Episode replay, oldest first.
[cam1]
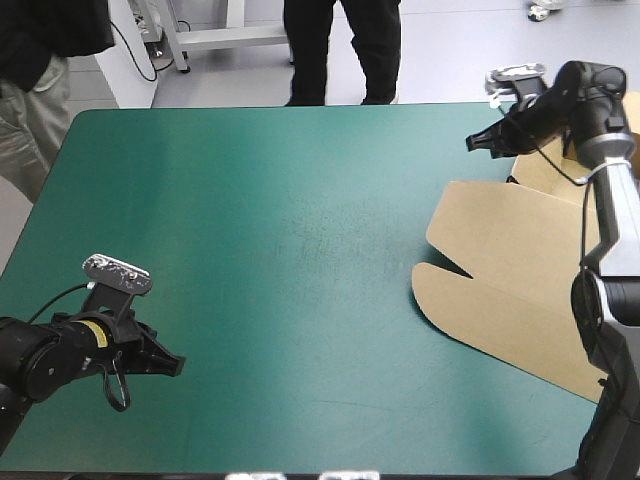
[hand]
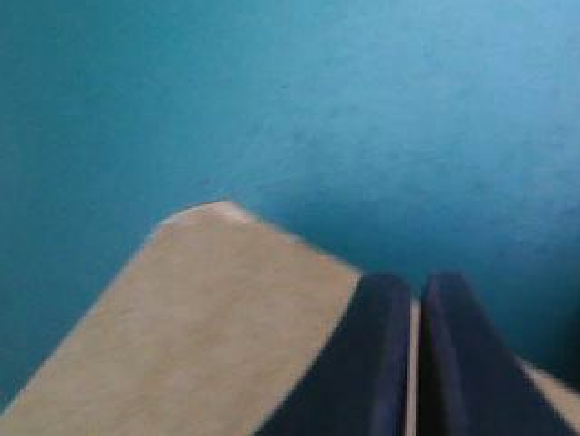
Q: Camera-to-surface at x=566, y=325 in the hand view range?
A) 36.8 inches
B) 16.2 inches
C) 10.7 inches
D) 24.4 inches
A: C)
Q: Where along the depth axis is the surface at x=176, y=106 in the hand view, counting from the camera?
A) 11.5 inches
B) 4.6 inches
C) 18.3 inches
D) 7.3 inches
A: A)
